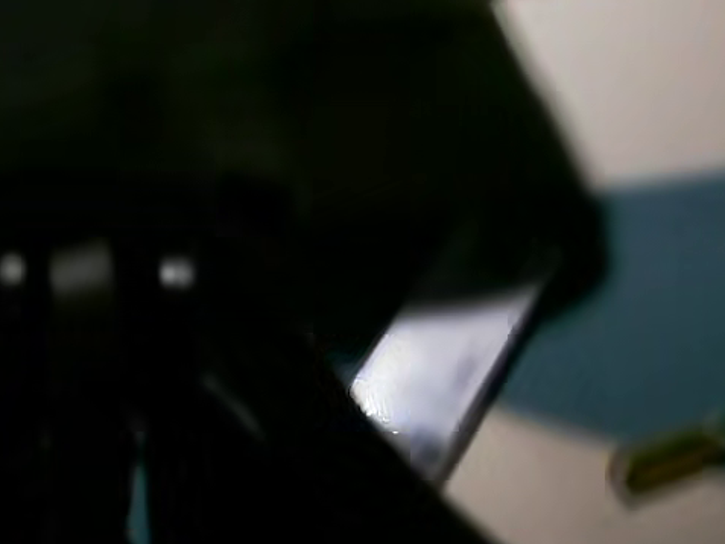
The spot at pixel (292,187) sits 44.6 cm from the camera.
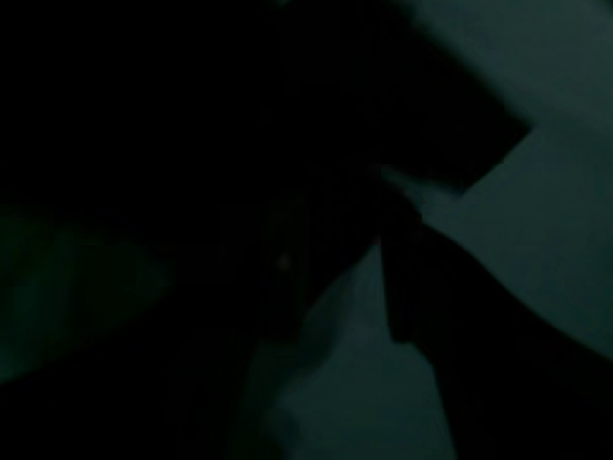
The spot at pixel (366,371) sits 23.0 cm from the camera.
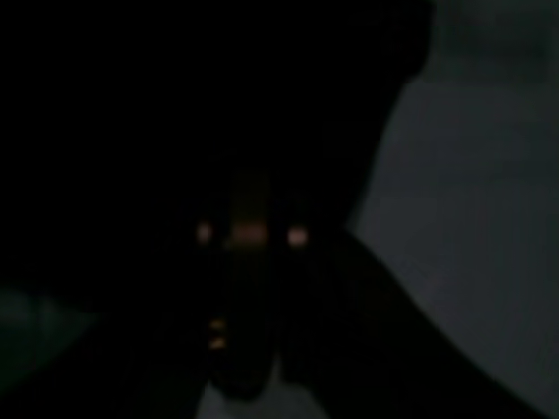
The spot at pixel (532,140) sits 16.8 cm from the camera.
